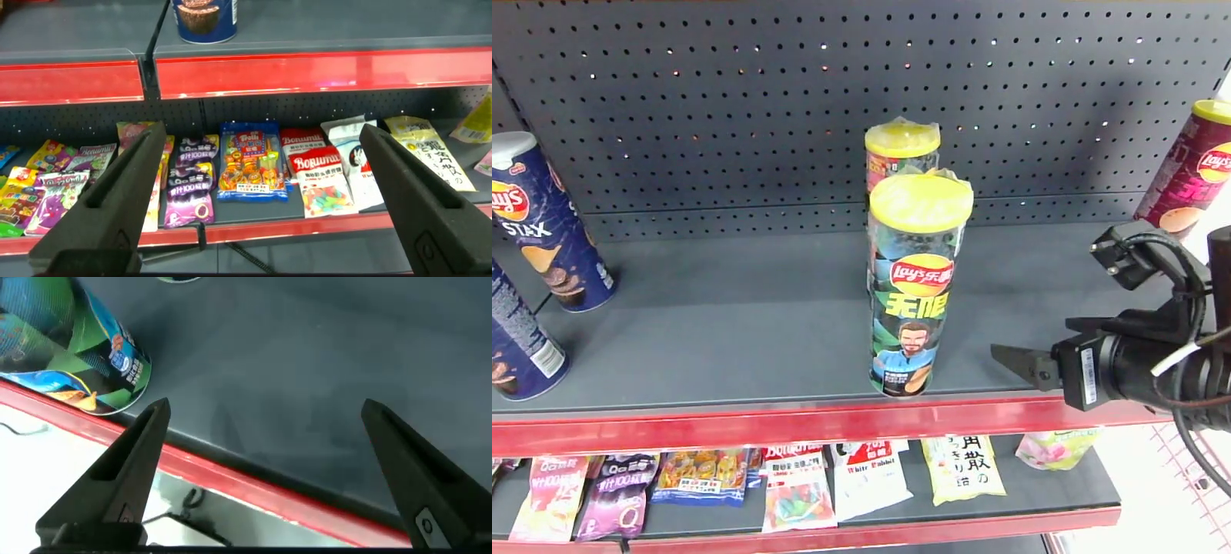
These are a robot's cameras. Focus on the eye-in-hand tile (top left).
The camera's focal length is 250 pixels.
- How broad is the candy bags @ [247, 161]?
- 5.9 inches.
